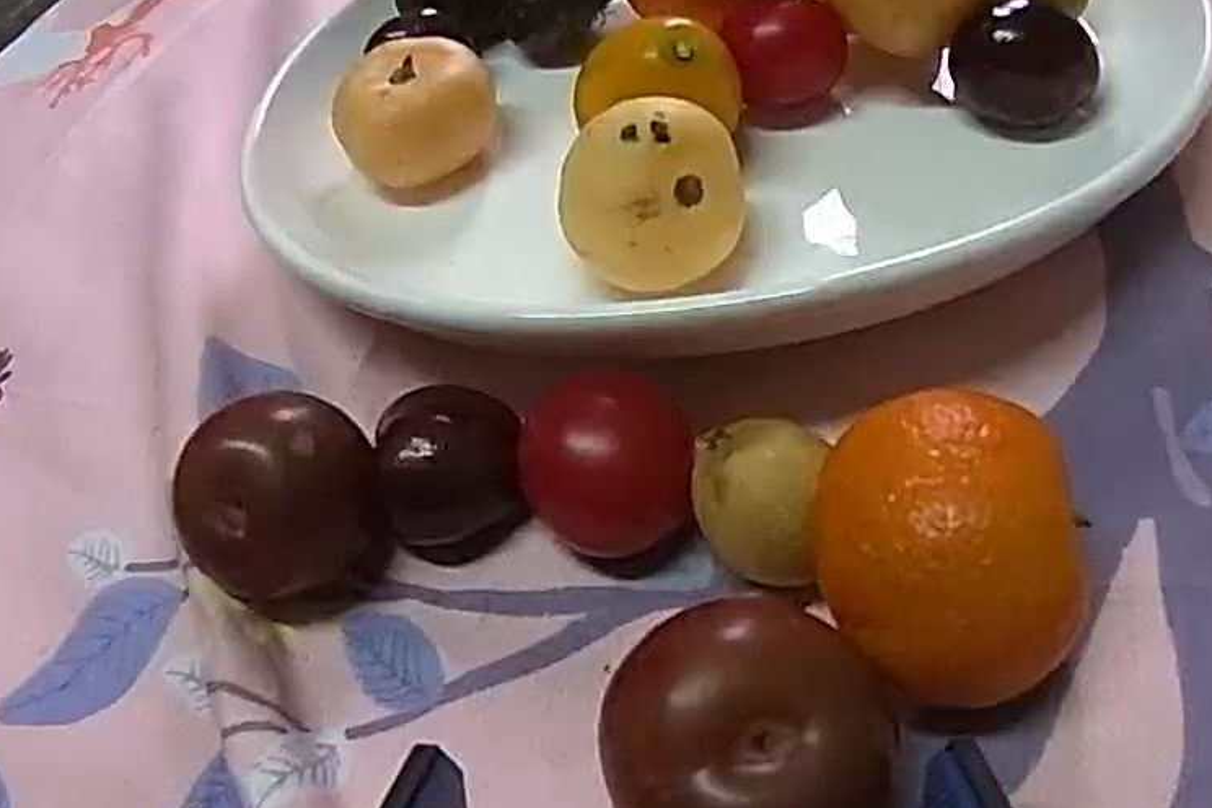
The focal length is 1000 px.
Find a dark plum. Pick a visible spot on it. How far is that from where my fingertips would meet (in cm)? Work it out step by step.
Where the fingertips would meet: at (705, 786), depth ≈ 12.9 cm
Dark plum: at (748, 750), depth ≈ 11.7 cm
Forward = object depth - fingertip depth = 11.7 - 12.9 = -1.2 cm
Right of the fingertips ≈ 0.5 cm
Down from the fingertips ≈ -0.8 cm
Total distance = √(forward² + right² + down²) = √((-1.2)² + 0.5² + (-0.8)²) = 1.5 cm
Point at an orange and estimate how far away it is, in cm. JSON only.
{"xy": [948, 544], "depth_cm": 12.5}
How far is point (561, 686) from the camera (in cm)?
16.4
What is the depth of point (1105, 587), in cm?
15.5
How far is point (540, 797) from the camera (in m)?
0.151
